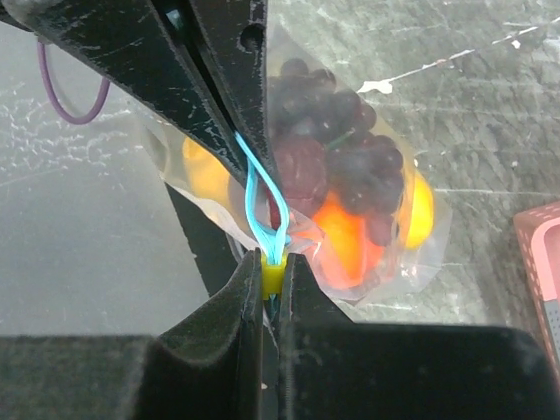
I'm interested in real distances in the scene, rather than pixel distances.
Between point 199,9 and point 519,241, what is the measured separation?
406mm

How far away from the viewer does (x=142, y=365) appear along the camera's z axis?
1.40 inches

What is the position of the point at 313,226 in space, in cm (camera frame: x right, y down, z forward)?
(2.0, 1.0, 25.6)

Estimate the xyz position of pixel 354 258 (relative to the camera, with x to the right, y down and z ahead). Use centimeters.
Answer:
(4.5, 2.9, 25.9)

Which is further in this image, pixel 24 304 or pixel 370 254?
pixel 24 304

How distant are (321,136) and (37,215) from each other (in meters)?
0.391

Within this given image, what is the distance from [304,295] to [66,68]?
470 mm

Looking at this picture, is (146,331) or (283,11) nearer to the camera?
(283,11)

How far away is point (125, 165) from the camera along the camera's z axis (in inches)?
18.71

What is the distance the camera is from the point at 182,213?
1.547ft

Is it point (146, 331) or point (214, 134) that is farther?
point (146, 331)

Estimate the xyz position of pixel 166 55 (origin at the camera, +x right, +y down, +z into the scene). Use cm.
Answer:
(-2.7, -3.7, 10.4)

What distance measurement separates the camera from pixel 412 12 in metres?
0.403

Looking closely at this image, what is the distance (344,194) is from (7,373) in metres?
0.233

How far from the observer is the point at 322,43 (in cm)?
42.2

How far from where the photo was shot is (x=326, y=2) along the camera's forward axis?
415mm

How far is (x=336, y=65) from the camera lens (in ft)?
1.388

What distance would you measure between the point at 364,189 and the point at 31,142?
1.333 ft

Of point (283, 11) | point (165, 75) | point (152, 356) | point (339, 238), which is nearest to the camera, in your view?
point (152, 356)

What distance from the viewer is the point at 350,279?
26.3 cm

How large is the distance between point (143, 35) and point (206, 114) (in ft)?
0.119

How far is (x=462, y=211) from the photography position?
425 millimetres

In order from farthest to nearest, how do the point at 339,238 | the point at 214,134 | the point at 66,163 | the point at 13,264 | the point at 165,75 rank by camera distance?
the point at 13,264 → the point at 66,163 → the point at 339,238 → the point at 214,134 → the point at 165,75
